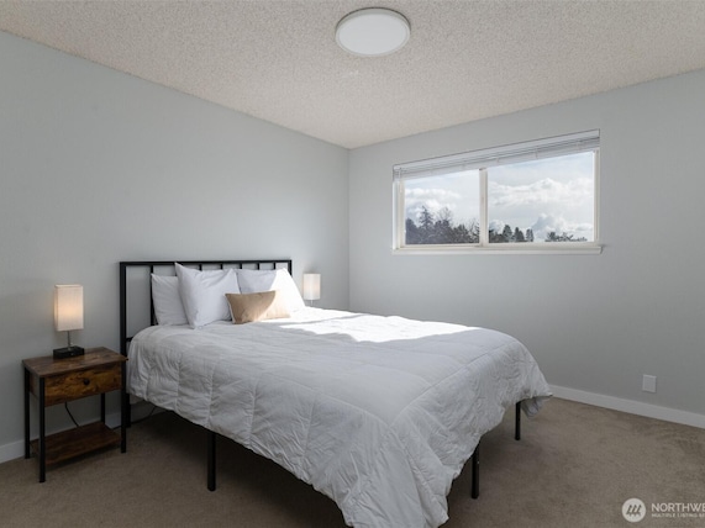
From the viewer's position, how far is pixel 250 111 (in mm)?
3568

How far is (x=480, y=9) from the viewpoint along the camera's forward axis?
2.12m

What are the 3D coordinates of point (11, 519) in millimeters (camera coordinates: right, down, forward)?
(-1549, 1163, 1740)

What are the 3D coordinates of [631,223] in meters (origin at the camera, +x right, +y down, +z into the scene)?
(2.15, -0.31, 3.12)

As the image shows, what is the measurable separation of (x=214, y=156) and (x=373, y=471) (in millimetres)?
2894

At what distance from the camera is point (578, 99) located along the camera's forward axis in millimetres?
3324

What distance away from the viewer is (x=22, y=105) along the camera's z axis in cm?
233

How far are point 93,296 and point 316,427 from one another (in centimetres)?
201

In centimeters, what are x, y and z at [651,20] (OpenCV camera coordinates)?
(166, -135, 224)

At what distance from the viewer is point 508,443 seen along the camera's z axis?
8.44 feet

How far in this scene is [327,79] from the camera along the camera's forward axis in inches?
116

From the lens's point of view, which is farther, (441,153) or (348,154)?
(348,154)

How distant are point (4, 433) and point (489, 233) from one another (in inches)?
158

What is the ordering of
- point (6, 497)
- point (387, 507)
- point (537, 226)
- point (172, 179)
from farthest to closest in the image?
point (537, 226), point (172, 179), point (6, 497), point (387, 507)

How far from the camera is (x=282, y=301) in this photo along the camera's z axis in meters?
3.17

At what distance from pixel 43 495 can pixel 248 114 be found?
3.12 m

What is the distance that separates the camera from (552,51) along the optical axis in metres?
2.56

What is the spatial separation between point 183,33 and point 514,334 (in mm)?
3485

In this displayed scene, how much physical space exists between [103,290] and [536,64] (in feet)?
11.1

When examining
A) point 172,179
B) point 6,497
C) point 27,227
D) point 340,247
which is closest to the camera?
point 6,497

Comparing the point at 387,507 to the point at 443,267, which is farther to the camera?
the point at 443,267

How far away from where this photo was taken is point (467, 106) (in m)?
3.50
